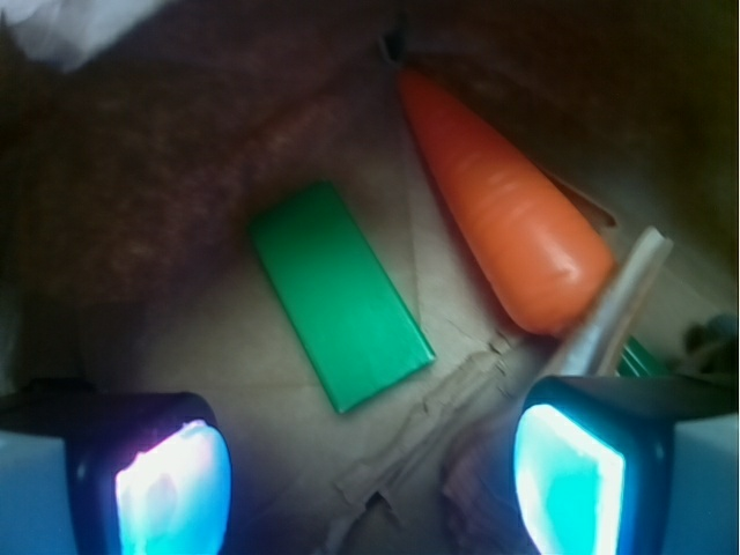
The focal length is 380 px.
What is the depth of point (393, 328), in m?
0.101
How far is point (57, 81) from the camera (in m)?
0.077
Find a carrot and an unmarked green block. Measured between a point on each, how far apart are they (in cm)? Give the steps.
Carrot: at (546, 263), depth ≈ 9.1 cm
Unmarked green block: at (363, 341), depth ≈ 10.1 cm
Difference in the image plane ≈ 4.9 cm
Depth difference = 10.1 - 9.1 = 1.0 cm
Straight-line distance = sqrt(difference in the image plane^2 + depth difference^2) = sqrt(4.9^2 + 1.0^2) = 5.0 cm
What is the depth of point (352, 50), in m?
0.115
